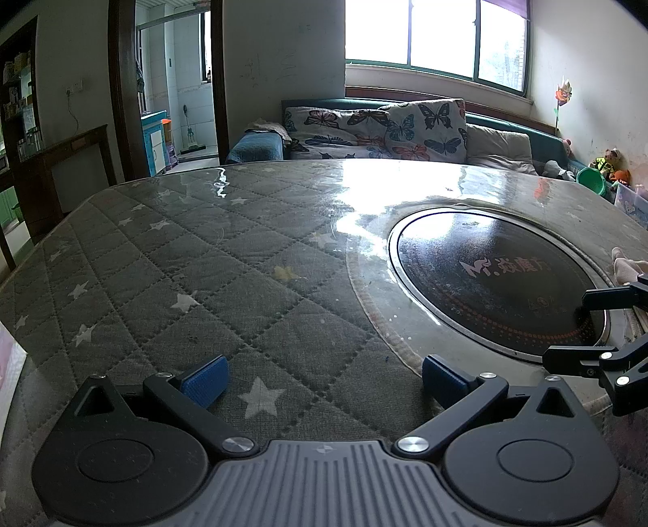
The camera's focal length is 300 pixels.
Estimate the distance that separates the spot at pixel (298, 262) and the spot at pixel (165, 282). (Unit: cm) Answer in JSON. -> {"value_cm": 11.1}
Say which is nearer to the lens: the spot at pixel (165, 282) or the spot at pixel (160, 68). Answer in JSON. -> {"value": "spot at pixel (165, 282)"}
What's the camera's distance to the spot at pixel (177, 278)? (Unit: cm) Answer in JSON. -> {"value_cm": 22.4}
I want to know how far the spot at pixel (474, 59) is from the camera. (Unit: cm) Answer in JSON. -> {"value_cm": 196.0}
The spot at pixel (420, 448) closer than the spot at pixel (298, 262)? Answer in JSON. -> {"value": true}
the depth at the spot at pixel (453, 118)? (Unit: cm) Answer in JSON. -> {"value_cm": 154.6}
